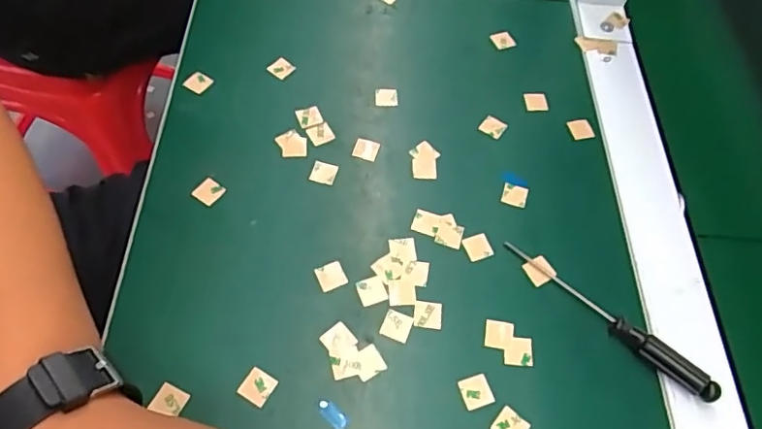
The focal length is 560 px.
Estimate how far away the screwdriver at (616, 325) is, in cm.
31.2
